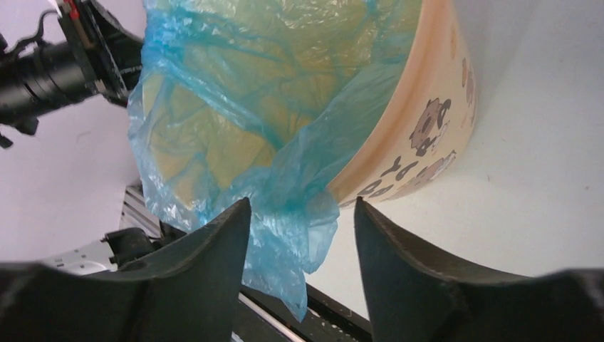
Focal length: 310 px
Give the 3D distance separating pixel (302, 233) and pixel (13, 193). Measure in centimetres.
~76.5 cm

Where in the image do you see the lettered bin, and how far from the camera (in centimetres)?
(427, 107), 15.9 cm

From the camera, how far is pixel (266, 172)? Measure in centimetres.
~16.4 cm

